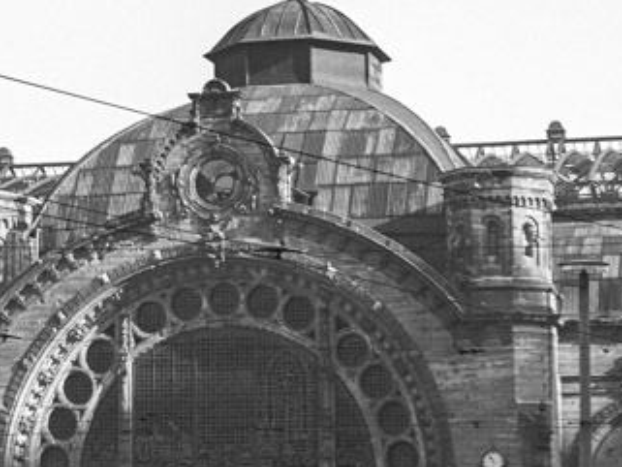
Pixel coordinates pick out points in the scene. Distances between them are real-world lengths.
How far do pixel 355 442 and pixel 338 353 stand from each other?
307cm

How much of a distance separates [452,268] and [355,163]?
8.70 meters

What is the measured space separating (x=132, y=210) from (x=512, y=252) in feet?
49.9

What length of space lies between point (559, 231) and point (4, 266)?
65.8ft

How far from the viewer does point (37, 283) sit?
73.7 metres

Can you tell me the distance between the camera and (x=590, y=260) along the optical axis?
7490cm

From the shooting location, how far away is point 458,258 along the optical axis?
71.2 metres

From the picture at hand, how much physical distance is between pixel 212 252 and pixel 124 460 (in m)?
7.78

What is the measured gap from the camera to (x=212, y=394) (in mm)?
72722

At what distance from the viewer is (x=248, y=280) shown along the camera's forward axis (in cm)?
7242

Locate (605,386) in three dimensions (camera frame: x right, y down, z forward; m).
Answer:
(9.96, 5.18, 71.75)

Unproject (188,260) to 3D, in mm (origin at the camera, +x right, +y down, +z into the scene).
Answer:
(-4168, 927, 72569)

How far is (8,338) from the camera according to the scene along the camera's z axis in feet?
241

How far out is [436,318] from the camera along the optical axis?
70387 mm

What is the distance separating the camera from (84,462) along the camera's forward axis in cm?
7351

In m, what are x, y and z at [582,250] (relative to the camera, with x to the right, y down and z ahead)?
(9.64, 0.62, 75.60)

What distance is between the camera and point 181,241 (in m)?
72.7

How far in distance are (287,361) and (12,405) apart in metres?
9.66
